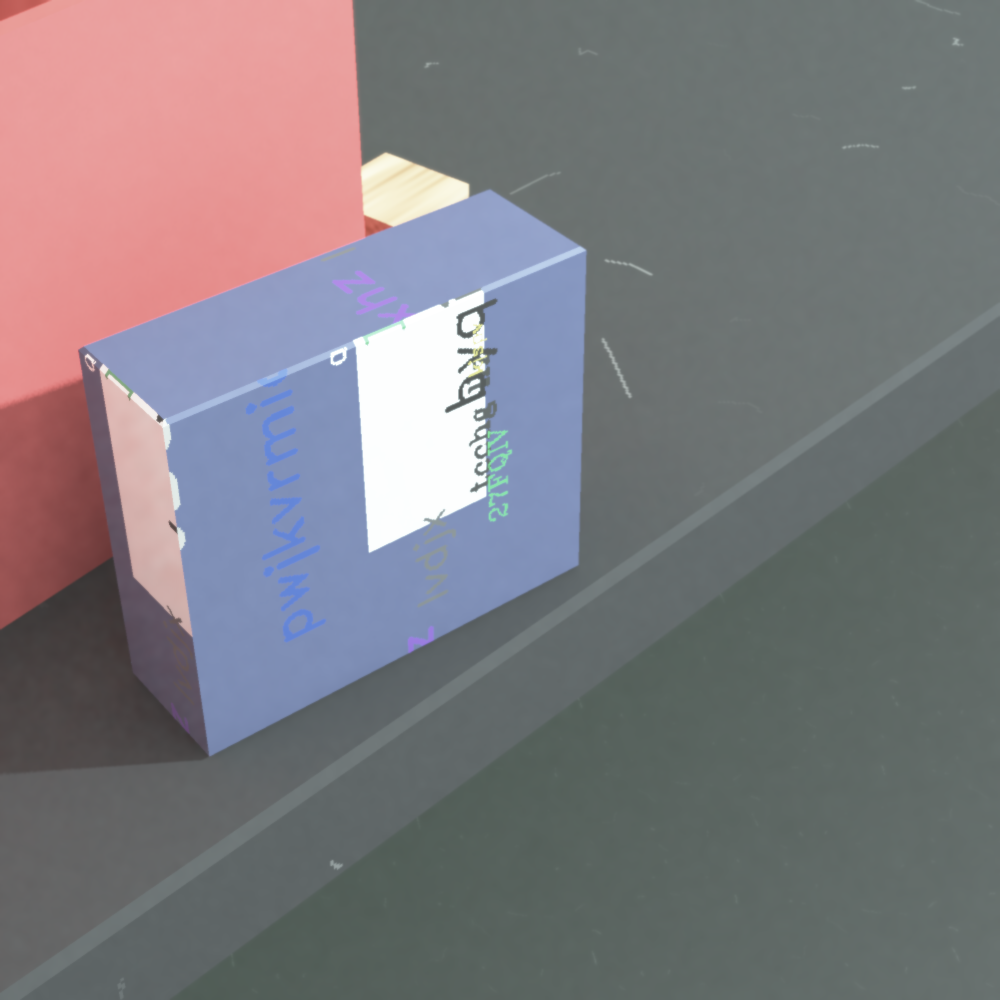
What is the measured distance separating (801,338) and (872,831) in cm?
89.8

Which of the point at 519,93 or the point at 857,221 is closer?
the point at 857,221

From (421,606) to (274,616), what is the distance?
0.119 feet

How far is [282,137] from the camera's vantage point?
0.396m

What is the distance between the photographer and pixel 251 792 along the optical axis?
13.89 inches

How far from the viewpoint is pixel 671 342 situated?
47.0 centimetres

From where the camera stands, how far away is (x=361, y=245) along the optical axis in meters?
0.355

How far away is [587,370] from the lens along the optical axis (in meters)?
0.460

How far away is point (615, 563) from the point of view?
404mm

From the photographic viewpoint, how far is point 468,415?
14.06 inches

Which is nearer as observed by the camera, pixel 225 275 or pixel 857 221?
pixel 225 275

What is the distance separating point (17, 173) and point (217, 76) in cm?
4.9

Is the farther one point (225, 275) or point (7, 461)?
point (225, 275)

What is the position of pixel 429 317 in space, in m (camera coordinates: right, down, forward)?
(-0.012, -0.032, 0.338)

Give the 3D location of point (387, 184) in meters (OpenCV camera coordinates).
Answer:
(-0.028, -0.079, 0.477)

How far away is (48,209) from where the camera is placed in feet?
1.161
